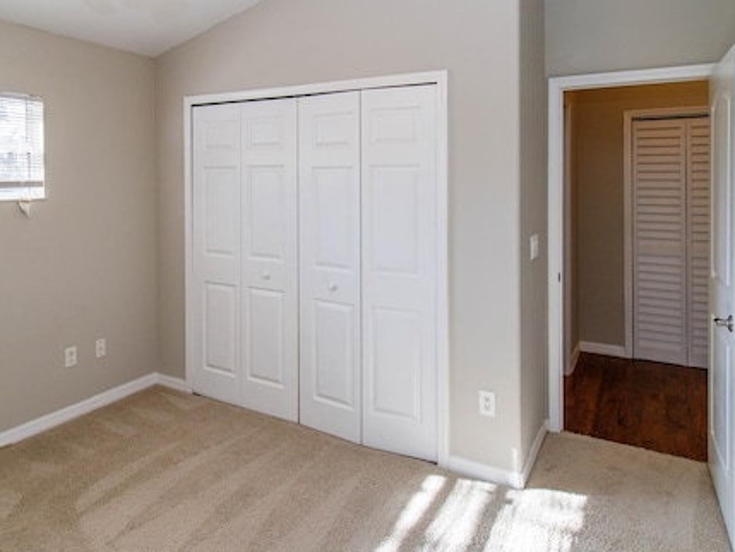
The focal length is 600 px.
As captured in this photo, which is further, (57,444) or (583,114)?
(583,114)

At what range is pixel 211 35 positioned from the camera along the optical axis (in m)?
3.63

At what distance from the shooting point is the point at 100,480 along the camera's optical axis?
111 inches

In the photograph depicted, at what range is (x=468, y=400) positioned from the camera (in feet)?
9.83

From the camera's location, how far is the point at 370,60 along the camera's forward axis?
3098mm

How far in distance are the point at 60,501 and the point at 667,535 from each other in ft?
8.43

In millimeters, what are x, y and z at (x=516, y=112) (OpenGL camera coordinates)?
(666, 738, -2758)

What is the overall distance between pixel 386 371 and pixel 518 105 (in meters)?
1.46

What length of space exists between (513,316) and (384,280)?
0.68 m

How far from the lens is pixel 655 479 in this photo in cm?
299

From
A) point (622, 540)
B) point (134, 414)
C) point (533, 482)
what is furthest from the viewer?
point (134, 414)

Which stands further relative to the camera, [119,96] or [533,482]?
[119,96]

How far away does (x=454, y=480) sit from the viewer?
2936mm

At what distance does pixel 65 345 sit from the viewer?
3.49 m

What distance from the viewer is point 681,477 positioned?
3014mm

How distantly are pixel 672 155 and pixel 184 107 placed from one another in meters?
3.72

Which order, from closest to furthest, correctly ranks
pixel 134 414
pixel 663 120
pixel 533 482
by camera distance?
pixel 533 482 < pixel 134 414 < pixel 663 120

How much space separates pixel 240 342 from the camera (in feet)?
12.3

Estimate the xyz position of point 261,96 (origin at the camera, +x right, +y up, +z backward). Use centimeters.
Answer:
(-62, 104, -347)

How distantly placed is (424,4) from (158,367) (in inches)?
114

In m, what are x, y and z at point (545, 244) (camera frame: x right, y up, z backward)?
(0.98, 0.18, -3.43)

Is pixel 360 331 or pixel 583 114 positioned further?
pixel 583 114

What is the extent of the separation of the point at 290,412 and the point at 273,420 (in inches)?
4.6
